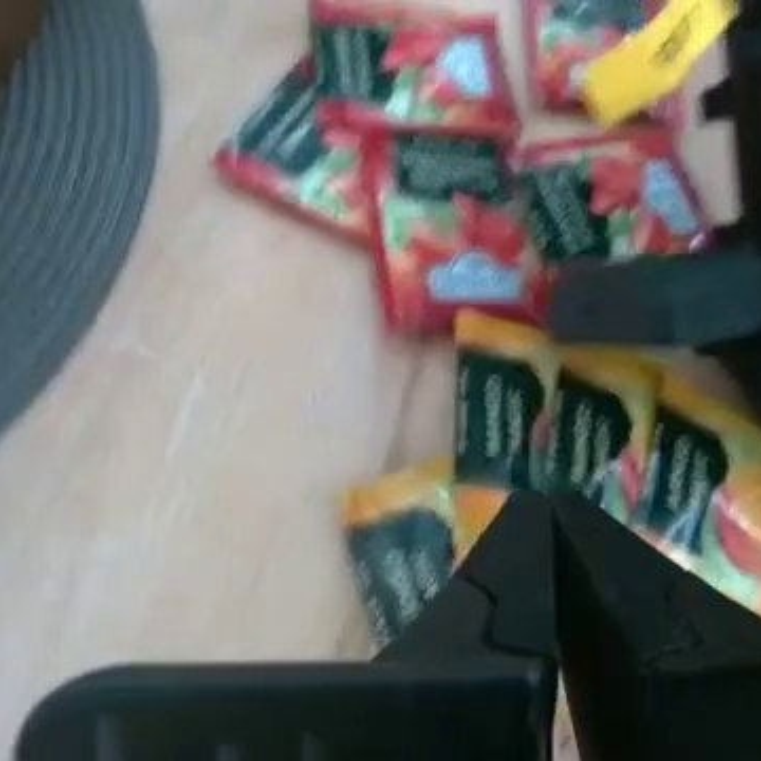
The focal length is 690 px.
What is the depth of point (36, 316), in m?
0.195
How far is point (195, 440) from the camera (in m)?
0.192
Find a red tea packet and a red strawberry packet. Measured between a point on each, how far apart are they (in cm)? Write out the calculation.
Red tea packet: pixel (453, 252), depth ≈ 22.2 cm
Red strawberry packet: pixel (411, 66), depth ≈ 25.4 cm
Difference in the image plane ≈ 7.8 cm
Depth difference = 25.4 - 22.2 = 3.2 cm
Distance = √(difference in the image plane² + depth difference²) = √(7.8² + 3.2²) = 8.4 cm
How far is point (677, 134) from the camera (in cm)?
27.7
